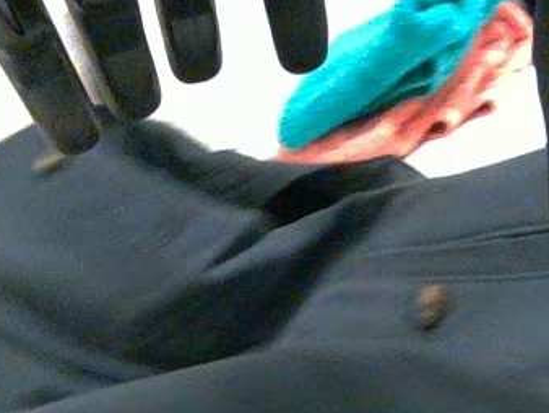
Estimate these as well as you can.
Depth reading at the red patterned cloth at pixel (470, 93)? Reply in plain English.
The red patterned cloth at pixel (470, 93) is at a depth of 54 centimeters.
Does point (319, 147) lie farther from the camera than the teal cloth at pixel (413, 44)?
Yes
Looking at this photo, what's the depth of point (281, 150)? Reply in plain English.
The depth of point (281, 150) is 62 centimeters.
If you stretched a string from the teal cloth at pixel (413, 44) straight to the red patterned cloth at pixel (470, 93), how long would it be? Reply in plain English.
The segment joining the teal cloth at pixel (413, 44) and the red patterned cloth at pixel (470, 93) has a length of 9 centimeters.
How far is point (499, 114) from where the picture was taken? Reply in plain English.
Point (499, 114) lies at roughly 53 centimeters from the camera.
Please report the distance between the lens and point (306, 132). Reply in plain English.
The camera is separated from point (306, 132) by 58 centimeters.
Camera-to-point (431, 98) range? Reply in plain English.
In camera coordinates, point (431, 98) has a depth of 54 centimeters.
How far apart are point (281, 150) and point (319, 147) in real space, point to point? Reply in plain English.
A string stretched from point (281, 150) to point (319, 147) would measure 5 centimeters.
